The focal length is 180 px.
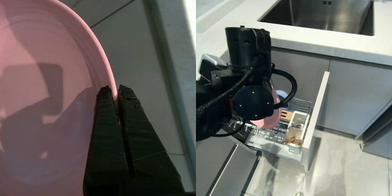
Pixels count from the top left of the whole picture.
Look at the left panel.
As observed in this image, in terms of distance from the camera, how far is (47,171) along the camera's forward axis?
178 mm

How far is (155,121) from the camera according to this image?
360mm

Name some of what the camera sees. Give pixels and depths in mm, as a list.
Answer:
- pink plate (16,104): 192 mm

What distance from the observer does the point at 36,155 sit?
0.184 meters

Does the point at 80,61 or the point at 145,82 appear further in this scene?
the point at 145,82

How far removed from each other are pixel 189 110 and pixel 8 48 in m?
0.268

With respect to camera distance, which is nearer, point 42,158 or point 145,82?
point 42,158

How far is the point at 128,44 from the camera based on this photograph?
35.2cm

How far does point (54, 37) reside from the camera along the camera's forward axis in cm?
16.5

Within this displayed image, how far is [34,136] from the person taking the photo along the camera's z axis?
0.185 m

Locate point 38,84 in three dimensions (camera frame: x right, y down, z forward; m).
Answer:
(-0.058, -0.013, 0.181)

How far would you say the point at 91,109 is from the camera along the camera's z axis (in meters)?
0.160

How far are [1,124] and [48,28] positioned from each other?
0.374ft

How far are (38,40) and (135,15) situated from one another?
0.697ft

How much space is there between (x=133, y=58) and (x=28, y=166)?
26.4 cm

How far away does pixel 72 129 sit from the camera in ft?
0.558

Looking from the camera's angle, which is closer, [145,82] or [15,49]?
[15,49]

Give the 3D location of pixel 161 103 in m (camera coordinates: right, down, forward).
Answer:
(0.119, 0.011, 0.338)
